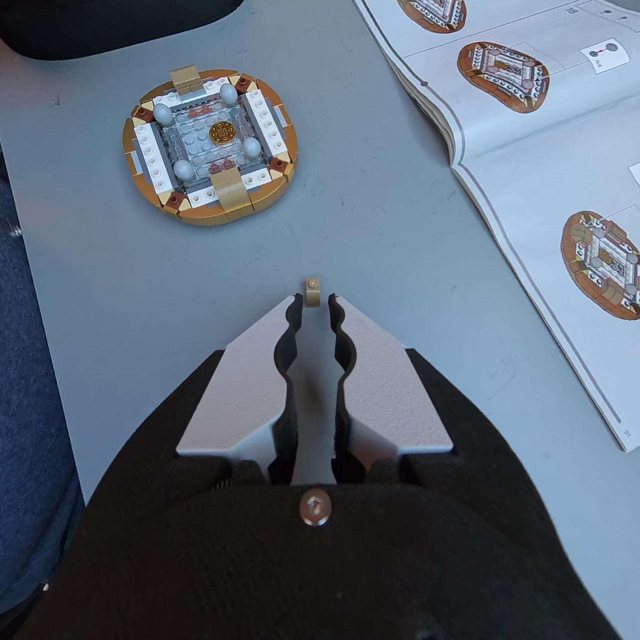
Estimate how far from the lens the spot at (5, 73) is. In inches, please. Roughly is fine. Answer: Around 7in.
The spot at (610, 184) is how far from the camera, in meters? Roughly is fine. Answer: Looks like 0.18m.
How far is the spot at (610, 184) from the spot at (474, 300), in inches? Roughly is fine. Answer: Roughly 5in in a straight line.
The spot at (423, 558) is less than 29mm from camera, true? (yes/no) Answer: No.
